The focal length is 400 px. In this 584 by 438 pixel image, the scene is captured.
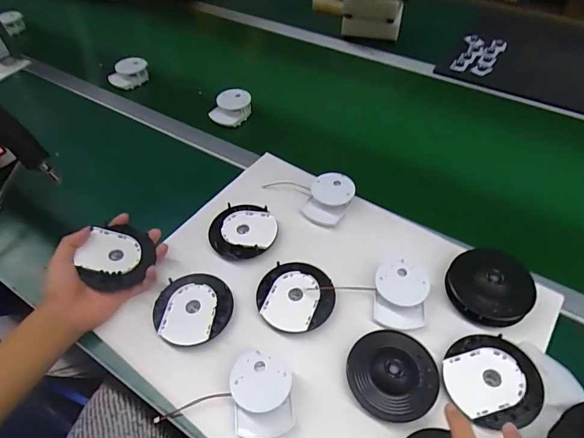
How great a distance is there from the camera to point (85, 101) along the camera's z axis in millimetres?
825

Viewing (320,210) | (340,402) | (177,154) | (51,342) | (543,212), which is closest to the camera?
(340,402)

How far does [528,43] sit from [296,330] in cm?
91.5

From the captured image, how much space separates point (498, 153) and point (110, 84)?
84.3cm

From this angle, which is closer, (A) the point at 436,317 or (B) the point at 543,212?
(A) the point at 436,317

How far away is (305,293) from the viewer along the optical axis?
19.50 inches

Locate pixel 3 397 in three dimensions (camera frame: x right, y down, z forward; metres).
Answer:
(-0.332, 0.206, 0.457)

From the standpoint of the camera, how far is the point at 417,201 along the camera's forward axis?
951 mm

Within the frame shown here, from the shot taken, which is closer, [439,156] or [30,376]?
[30,376]

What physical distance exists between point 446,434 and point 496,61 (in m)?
0.81

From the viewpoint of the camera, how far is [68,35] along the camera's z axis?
1.14 metres

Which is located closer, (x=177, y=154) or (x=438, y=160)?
(x=177, y=154)

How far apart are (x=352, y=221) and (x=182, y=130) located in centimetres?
38.7

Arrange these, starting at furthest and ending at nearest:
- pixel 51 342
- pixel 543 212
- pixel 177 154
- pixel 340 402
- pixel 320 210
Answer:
pixel 543 212 → pixel 177 154 → pixel 320 210 → pixel 51 342 → pixel 340 402

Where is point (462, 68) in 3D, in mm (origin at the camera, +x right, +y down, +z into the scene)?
(378, -333, 878)

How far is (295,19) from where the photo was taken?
3.562 ft

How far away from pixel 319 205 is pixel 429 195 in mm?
440

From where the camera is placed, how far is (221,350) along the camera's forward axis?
1.574 ft

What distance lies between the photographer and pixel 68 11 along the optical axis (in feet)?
3.63

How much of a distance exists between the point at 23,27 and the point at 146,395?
108.7 cm

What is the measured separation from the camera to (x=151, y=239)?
0.55 m

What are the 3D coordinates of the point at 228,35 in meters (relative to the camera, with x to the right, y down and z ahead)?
(-0.166, -0.482, 1.041)

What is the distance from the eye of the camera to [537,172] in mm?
820
